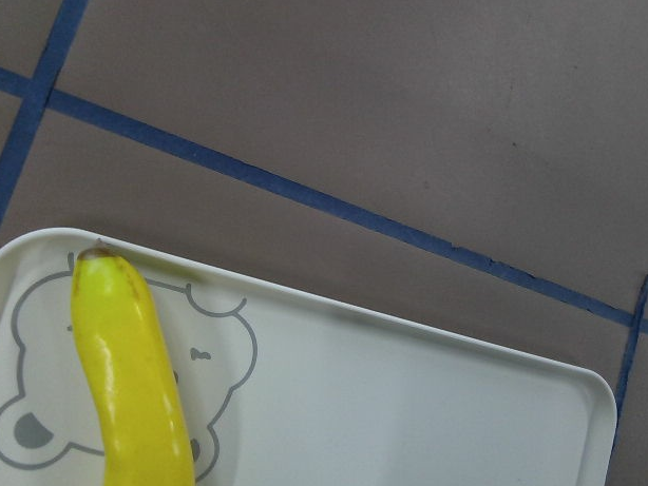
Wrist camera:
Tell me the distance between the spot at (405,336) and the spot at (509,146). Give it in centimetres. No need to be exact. 14 centimetres
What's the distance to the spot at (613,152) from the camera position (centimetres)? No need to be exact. 35 centimetres
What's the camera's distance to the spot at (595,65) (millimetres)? 342 millimetres
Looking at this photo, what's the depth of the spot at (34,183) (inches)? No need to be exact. 9 inches
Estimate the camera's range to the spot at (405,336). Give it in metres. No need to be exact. 0.29 metres
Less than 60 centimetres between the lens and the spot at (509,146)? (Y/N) Y
